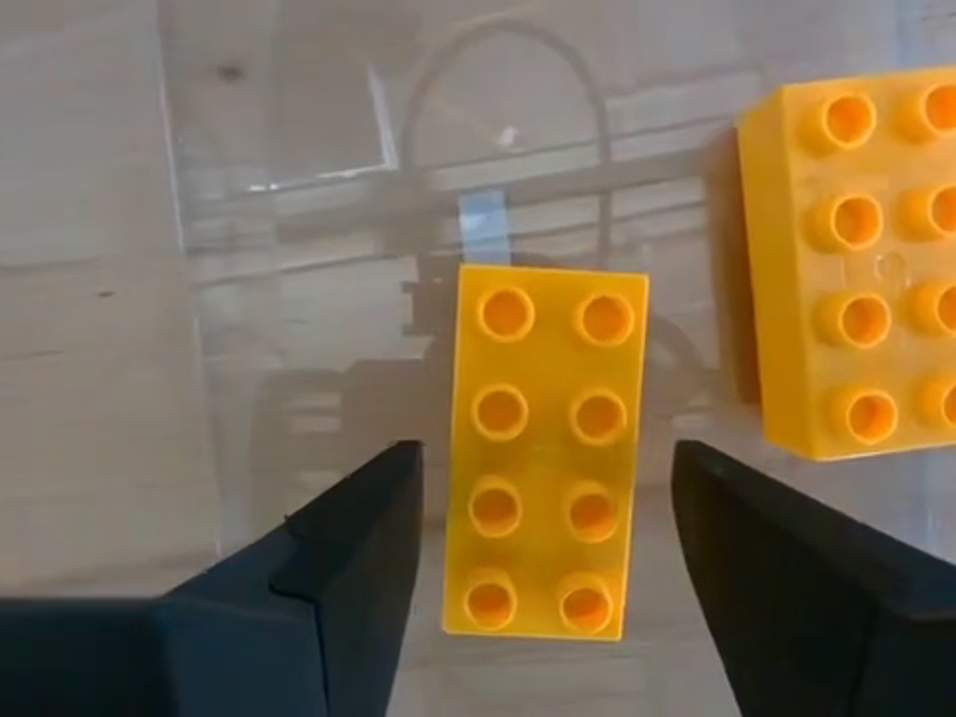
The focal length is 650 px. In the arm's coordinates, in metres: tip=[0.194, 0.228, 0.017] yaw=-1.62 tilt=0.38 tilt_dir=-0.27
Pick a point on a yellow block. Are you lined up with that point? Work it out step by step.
Yellow block: at (542, 449)
Going straight down, the gripper lands at: (543, 477)
Gap right in the picture ~ 0.000 m
Gap up in the picture ~ 0.005 m
Picture right, in the arm's axes = (cos(yaw), sin(yaw)) = (cos(-1.62), sin(-1.62)) = (-0.049, -0.999)
Picture up, in the arm's axes = (-sin(yaw), cos(yaw)) = (0.999, -0.049)
Move = gap right * picture right + gap up * picture up = 0.000 * (-0.049, -0.999) + 0.005 * (0.999, -0.049) = (0.005, 0.000) m
New position = tip + move = (0.194, 0.228) + (0.005, 0.000) = (0.199, 0.228) m
Distance to move = sqrt(0.005**2 + 0.000**2) = 0.005 m
Lined up (within 0.02 m)? 0.005 < 0.02, so yes
